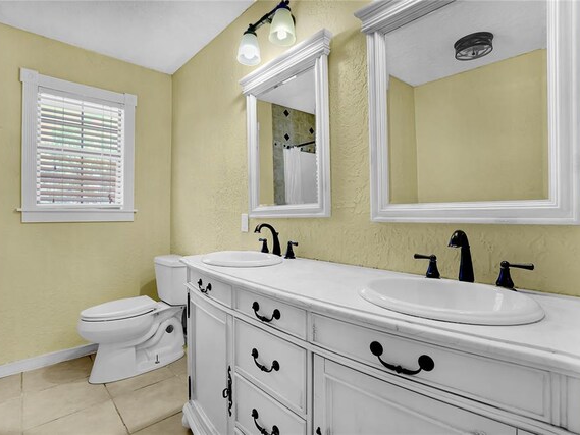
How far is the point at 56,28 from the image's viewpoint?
222cm

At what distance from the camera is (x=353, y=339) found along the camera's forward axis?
0.77 m

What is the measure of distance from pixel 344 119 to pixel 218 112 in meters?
1.22

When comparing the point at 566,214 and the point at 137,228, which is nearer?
the point at 566,214

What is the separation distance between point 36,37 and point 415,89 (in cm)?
271

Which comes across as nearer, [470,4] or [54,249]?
[470,4]

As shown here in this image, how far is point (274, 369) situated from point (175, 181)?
2273 millimetres

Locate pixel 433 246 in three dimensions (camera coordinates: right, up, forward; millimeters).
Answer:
(526, -104, 1117)

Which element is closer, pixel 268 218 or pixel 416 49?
pixel 416 49

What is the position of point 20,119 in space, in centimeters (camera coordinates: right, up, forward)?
(-191, 69, 223)

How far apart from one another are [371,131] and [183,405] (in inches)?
69.8

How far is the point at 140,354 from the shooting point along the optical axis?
7.37 feet

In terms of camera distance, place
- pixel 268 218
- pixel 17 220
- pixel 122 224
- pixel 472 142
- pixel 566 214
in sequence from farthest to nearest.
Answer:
pixel 122 224
pixel 17 220
pixel 268 218
pixel 472 142
pixel 566 214

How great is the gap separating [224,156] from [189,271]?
36.6 inches

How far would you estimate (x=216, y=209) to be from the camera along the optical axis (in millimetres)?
2325

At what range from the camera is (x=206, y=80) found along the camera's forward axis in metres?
2.44

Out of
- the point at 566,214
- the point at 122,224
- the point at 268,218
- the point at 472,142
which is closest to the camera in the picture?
the point at 566,214

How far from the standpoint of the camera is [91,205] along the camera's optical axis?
2528mm

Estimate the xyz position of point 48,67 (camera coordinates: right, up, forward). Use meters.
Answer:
(-1.80, 1.12, 2.34)

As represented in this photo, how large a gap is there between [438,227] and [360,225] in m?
0.34

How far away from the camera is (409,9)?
1.14 m

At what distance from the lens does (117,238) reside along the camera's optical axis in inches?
104

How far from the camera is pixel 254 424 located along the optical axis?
112 cm
